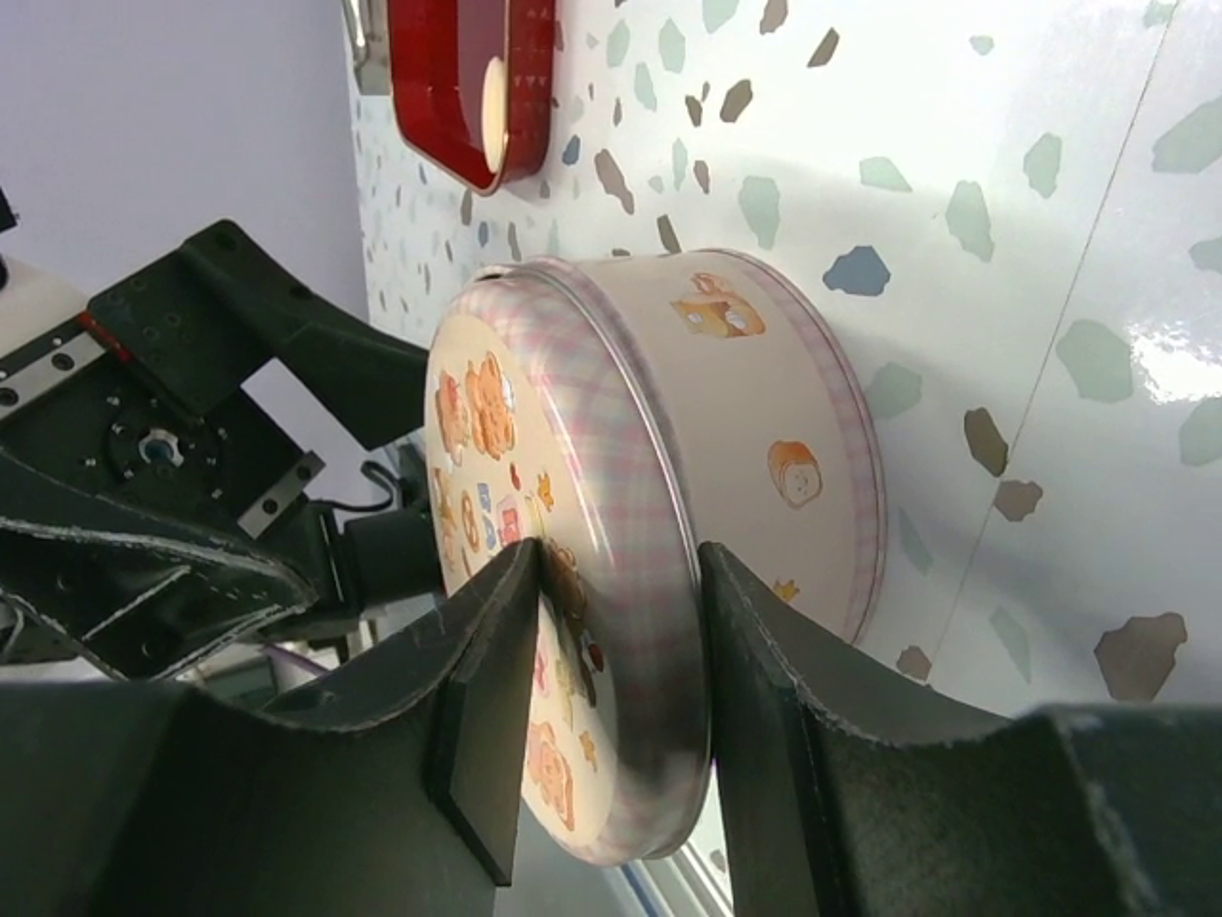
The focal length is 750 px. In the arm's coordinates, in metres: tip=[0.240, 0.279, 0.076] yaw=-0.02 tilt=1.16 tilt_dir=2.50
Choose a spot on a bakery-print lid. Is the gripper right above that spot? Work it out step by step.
Bakery-print lid: pixel (541, 447)
Going straight down, the gripper lands at: (619, 560)
Offset right in the picture ≈ -0.007 m
Offset up in the picture ≈ 0.024 m
Picture right, in the arm's axes = (cos(yaw), sin(yaw)) = (cos(-0.02), sin(-0.02)) = (1.000, -0.020)
Picture up, in the arm's axes = (-sin(yaw), cos(yaw)) = (0.020, 1.000)
Move = offset right × picture right + offset up × picture up = -0.007 × (1.000, -0.020) + 0.024 × (0.020, 1.000) = (-0.007, 0.024) m
Goal = tip + move = (0.240, 0.279) + (-0.007, 0.024) = (0.233, 0.303) m
Distance to move = √((-0.007)² + 0.024²) = 0.025 m
Lined up (within 0.02 m)? 0.025 ≥ 0.02, so no
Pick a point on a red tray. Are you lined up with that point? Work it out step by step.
Red tray: pixel (443, 39)
Going straight down, the gripper lands at: (619, 560)
Offset right in the picture ≈ -0.300 m
Offset up in the picture ≈ 0.155 m
Picture right, in the arm's axes = (cos(yaw), sin(yaw)) = (cos(-0.02), sin(-0.02)) = (1.000, -0.020)
Picture up, in the arm's axes = (-sin(yaw), cos(yaw)) = (0.020, 1.000)
Move = offset right × picture right + offset up × picture up = -0.300 × (1.000, -0.020) + 0.155 × (0.020, 1.000) = (-0.297, 0.161) m
Goal = tip + move = (0.240, 0.279) + (-0.297, 0.161) = (-0.057, 0.440) m
Distance to move = √((-0.297)² + 0.161²) = 0.338 m
Lined up (within 0.02 m)? 0.338 ≥ 0.02, so no
